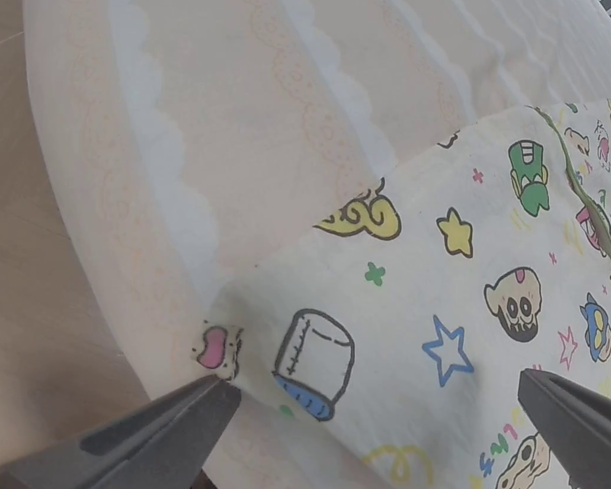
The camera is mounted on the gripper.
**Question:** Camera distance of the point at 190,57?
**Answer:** Close to 108 millimeters.

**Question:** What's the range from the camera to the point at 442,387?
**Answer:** The depth is 105 millimeters.

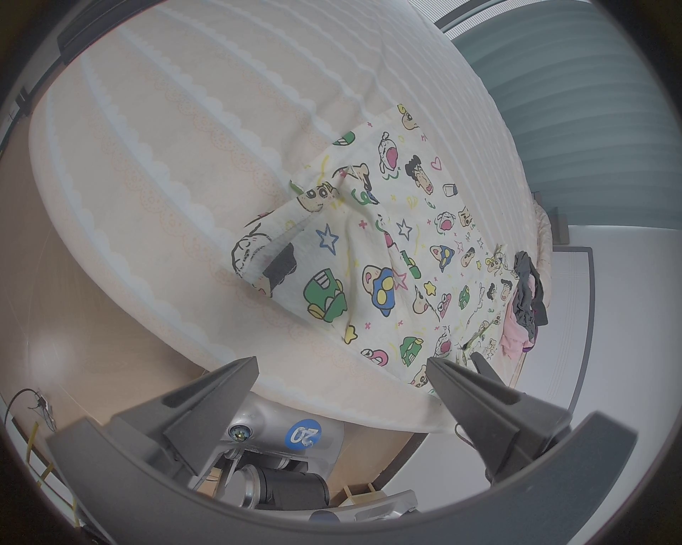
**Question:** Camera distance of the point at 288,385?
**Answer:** Close to 166 millimeters.

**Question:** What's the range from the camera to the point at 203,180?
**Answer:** The depth is 119 millimeters.

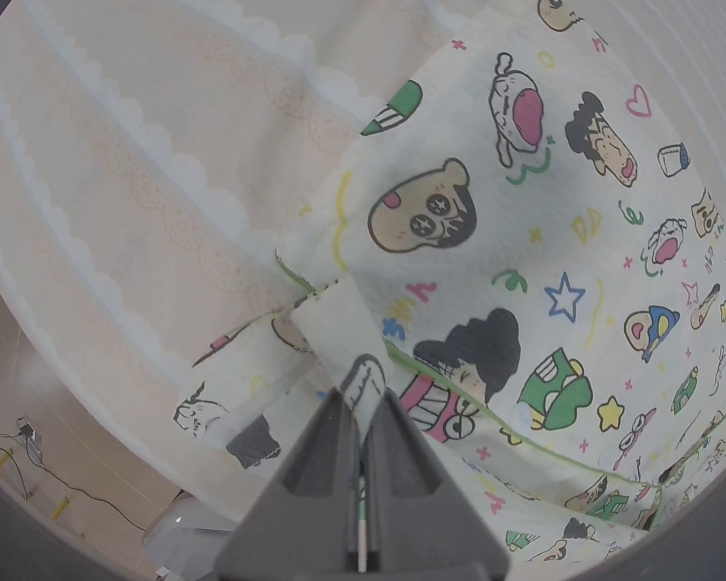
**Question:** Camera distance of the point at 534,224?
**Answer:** Close to 118 millimeters.

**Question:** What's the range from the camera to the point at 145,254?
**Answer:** The depth is 112 millimeters.

